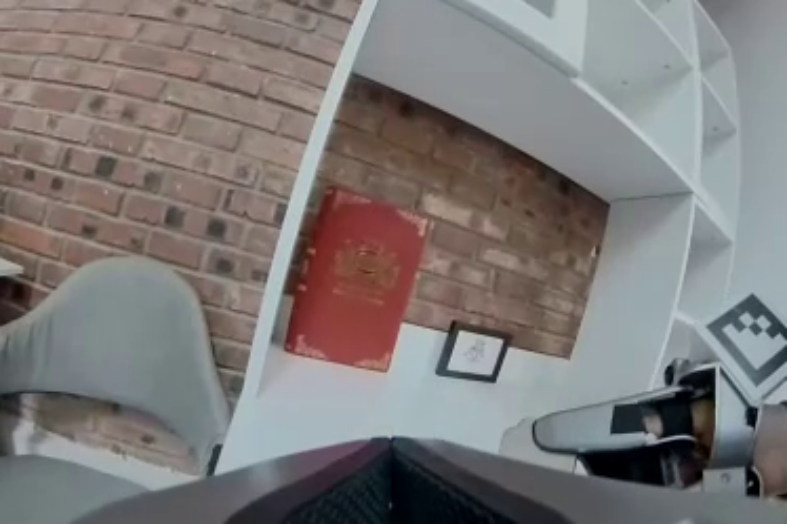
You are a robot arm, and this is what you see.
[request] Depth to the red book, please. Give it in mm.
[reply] 503 mm
